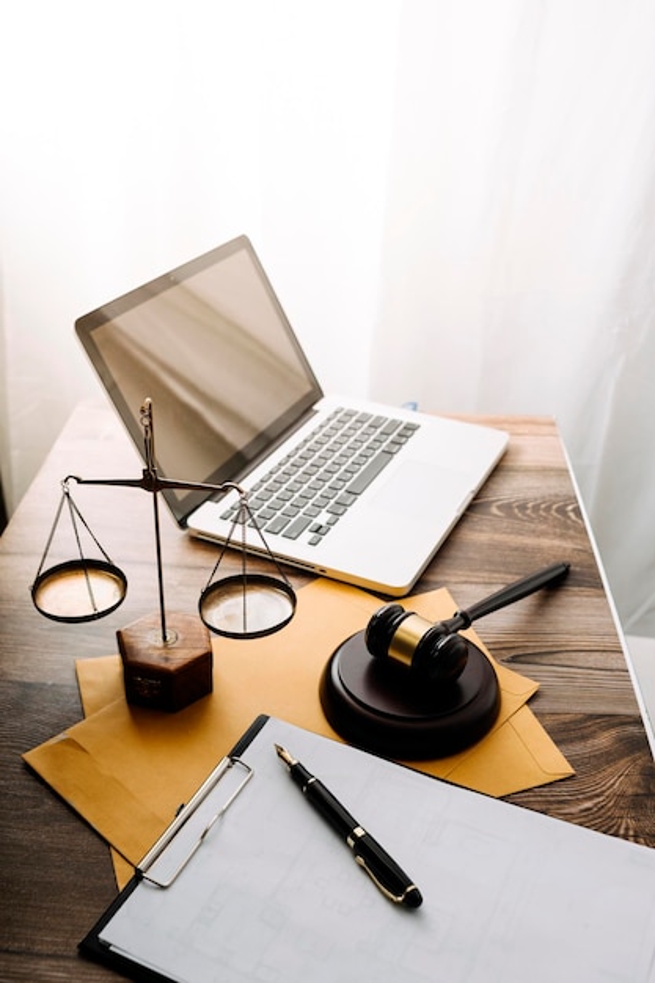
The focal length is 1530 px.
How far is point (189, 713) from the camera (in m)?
1.065
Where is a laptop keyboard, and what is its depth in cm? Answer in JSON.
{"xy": [325, 475], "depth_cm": 132.1}
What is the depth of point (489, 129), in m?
1.622
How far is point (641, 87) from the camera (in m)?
1.582
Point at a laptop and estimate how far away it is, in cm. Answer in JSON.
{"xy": [274, 418], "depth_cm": 138.6}
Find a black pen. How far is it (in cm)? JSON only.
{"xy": [355, 836], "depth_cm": 95.7}
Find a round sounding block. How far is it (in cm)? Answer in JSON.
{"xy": [407, 704], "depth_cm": 104.2}
